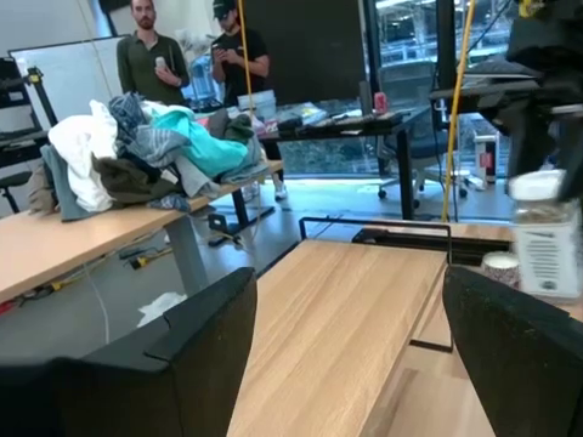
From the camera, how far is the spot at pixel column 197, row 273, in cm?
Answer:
Somewhere near 172.2 centimetres.
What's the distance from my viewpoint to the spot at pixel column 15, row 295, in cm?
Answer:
I'd say 86.5 centimetres.
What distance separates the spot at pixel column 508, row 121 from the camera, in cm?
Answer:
About 35.0 centimetres from the camera.
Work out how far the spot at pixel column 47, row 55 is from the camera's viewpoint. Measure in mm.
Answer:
Depth: 3596 millimetres.
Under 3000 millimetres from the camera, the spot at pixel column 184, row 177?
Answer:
yes
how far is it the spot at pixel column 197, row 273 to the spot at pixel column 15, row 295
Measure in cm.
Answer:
The distance is about 88.1 centimetres.
